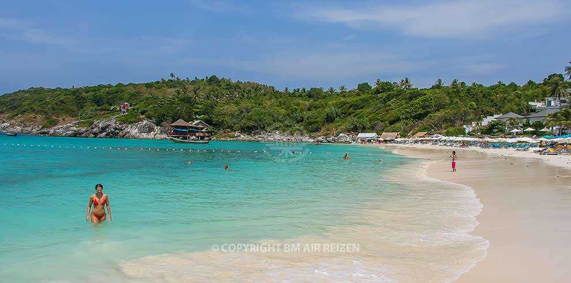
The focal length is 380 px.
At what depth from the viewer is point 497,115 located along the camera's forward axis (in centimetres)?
7600

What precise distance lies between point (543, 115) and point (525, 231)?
64.0 m

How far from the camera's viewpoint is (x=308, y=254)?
20.4ft

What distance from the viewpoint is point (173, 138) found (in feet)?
234

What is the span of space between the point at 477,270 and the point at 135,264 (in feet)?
16.3

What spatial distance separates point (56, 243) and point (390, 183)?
11857 mm

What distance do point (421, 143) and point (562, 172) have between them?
49251mm

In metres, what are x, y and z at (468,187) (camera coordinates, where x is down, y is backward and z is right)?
(1.64, -13.64, 6.54)

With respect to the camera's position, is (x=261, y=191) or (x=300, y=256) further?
(x=261, y=191)

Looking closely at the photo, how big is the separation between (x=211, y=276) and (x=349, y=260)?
2070mm

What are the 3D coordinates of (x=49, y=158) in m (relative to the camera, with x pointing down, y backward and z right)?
(1.44, -32.22, -19.93)

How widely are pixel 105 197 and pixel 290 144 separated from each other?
70.5 metres

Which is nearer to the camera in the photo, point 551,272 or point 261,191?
point 551,272

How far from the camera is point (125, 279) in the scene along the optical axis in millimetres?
5273

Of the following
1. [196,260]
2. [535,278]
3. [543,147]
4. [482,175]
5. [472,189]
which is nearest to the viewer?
[535,278]

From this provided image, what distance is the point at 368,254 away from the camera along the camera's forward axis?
609 centimetres

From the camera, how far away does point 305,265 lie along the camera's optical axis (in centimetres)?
564

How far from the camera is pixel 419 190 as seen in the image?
13.2 metres

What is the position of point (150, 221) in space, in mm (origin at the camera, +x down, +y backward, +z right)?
(1894, -9055, -3193)

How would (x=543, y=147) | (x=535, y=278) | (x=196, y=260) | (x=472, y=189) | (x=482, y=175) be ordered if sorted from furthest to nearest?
(x=543, y=147), (x=482, y=175), (x=472, y=189), (x=196, y=260), (x=535, y=278)

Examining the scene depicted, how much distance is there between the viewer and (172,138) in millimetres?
72688

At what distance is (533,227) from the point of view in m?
7.16

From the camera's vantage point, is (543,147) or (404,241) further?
(543,147)
